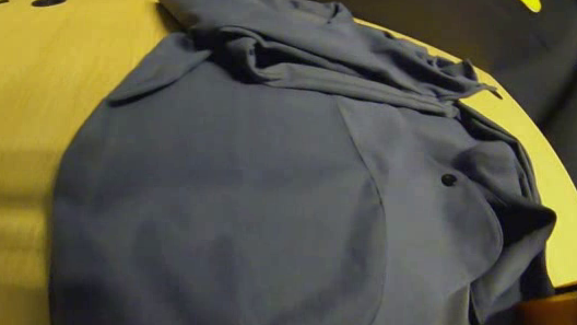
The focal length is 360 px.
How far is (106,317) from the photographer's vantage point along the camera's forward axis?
12.0 centimetres

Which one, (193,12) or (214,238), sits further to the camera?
(193,12)

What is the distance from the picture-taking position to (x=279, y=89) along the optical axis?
0.311 metres

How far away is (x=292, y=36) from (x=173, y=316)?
0.915 ft

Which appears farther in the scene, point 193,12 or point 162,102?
point 193,12

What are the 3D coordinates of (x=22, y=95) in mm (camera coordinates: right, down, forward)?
(-204, -73, 220)

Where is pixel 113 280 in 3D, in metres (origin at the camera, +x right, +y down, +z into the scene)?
(-0.077, 0.061, 0.135)

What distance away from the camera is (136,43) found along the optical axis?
32.7 centimetres

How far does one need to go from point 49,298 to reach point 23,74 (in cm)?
24.3

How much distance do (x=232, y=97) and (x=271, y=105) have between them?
33mm

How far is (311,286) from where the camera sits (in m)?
0.179

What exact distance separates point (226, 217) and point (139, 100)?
0.129m

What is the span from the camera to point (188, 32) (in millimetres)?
315

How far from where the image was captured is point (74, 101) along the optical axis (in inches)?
9.07

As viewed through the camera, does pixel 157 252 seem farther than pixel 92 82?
No

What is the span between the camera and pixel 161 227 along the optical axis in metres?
0.170

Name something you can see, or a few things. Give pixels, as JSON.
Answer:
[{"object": "dark button", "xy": [449, 180]}]

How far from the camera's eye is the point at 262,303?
6.30 inches
